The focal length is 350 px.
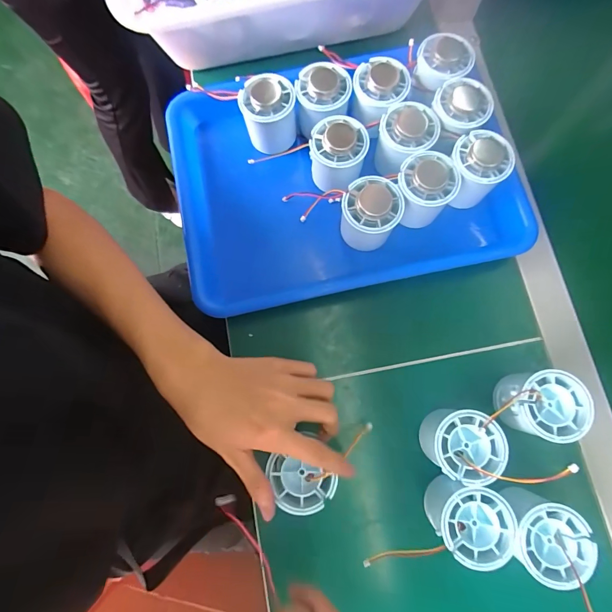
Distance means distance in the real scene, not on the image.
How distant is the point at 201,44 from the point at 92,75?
405mm

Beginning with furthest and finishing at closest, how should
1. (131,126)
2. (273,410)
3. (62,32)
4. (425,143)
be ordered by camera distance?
(131,126) > (62,32) > (425,143) > (273,410)

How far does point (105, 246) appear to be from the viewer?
0.31 meters

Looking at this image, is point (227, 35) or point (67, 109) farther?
point (67, 109)

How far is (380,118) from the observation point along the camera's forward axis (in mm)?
342

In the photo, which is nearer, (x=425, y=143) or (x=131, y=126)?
(x=425, y=143)

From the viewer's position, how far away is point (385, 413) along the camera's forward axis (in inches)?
16.72

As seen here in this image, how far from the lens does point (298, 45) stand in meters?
0.40

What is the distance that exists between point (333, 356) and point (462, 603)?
0.869 feet

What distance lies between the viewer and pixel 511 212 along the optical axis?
1.111ft

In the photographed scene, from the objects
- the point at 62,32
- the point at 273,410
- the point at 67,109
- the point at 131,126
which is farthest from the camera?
the point at 67,109

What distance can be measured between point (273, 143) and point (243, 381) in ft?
0.83

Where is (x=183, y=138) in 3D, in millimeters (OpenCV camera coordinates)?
(-136, -186, 388)

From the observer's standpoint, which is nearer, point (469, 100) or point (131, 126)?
point (469, 100)

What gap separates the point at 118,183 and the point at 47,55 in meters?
0.64

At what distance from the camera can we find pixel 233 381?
0.845 ft

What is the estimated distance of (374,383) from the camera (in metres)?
0.43

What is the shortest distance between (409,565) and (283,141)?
463 millimetres

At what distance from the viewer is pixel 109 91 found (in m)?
0.68

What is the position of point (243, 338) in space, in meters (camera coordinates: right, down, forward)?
(-0.062, 0.032, 0.346)

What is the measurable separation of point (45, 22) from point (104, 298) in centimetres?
53.4

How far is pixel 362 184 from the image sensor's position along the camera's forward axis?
0.32 meters

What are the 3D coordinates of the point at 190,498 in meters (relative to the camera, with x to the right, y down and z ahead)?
(-0.123, 0.205, 0.371)
